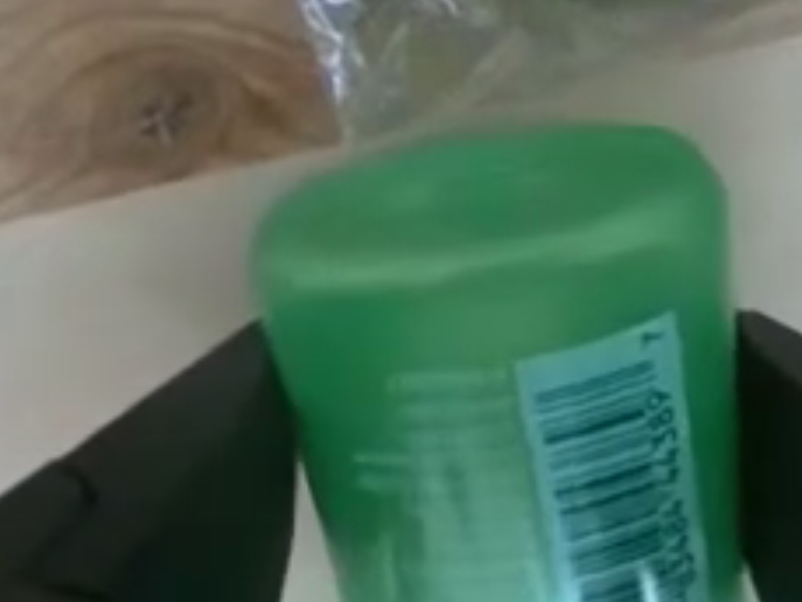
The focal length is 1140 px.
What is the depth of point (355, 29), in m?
0.10
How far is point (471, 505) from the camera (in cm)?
8.5
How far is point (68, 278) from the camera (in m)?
0.11
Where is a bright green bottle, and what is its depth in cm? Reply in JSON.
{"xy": [509, 386], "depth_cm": 8.3}
